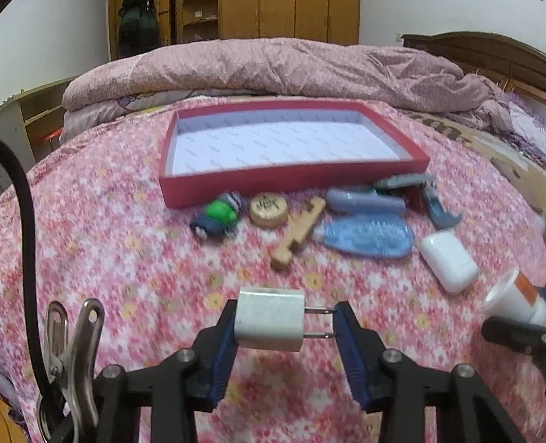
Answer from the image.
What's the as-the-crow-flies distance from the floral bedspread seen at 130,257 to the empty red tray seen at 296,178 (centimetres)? 15.3
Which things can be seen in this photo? A box or tray, a group of small objects, a white object held by black gripper fingers, and a patterned bedspread.
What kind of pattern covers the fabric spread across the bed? A small floral print
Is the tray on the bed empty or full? Empty
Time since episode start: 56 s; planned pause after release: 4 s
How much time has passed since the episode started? 56 s
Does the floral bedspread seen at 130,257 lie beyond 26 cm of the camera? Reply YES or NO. NO
